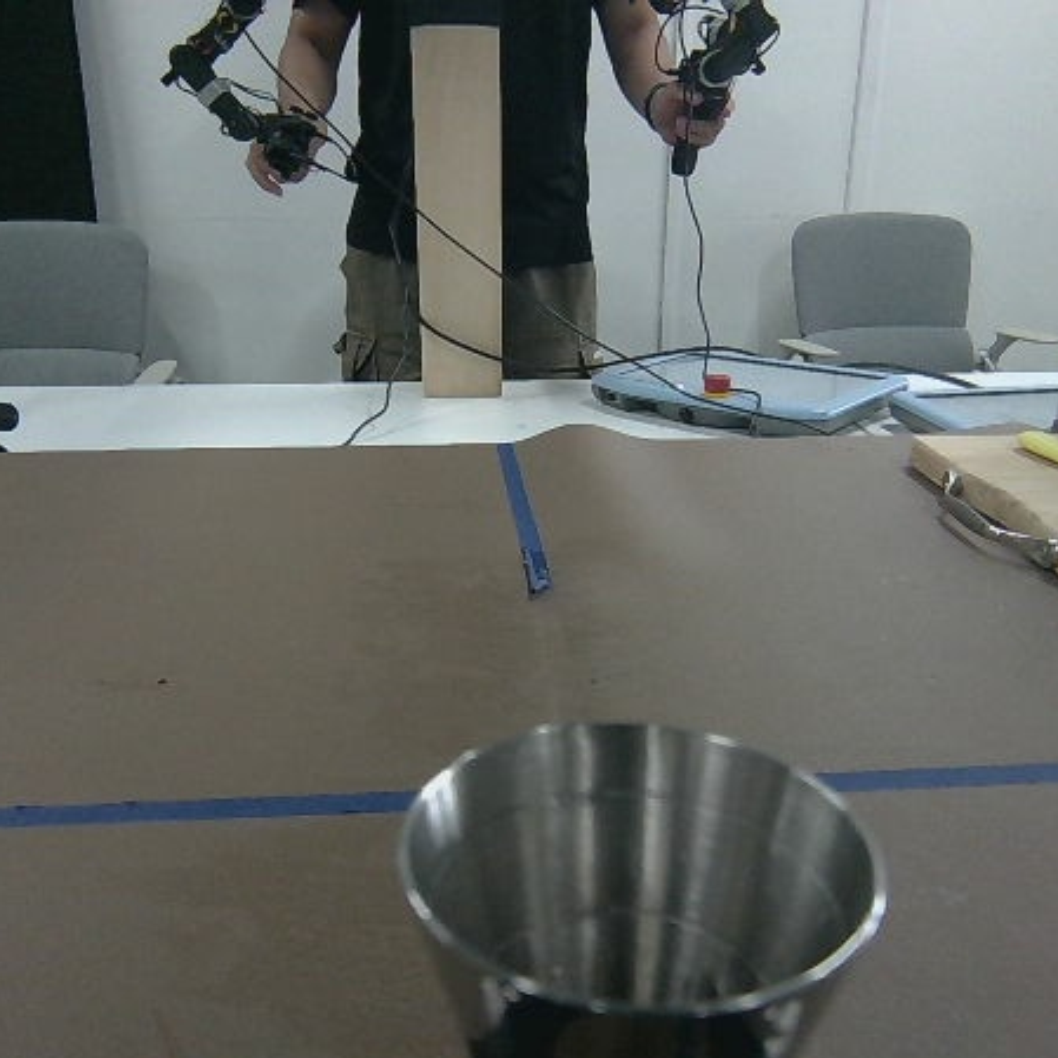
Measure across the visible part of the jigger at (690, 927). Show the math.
Physical size: about 4.8 cm
Edges: (422, 927), (880, 927)
Size in pixels = 880 - 422 = 458 px
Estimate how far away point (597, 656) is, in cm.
41.6
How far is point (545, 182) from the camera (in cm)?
153.3
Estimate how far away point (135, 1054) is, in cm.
23.6
